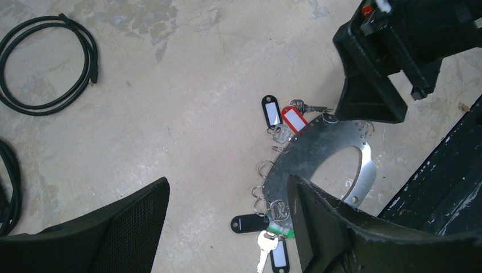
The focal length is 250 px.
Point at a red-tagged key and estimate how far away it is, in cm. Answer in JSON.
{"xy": [296, 122], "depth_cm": 33.2}
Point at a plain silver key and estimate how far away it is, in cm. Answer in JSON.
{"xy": [268, 243], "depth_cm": 30.7}
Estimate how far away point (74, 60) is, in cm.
35.9
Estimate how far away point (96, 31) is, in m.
0.368
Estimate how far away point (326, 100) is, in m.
0.339
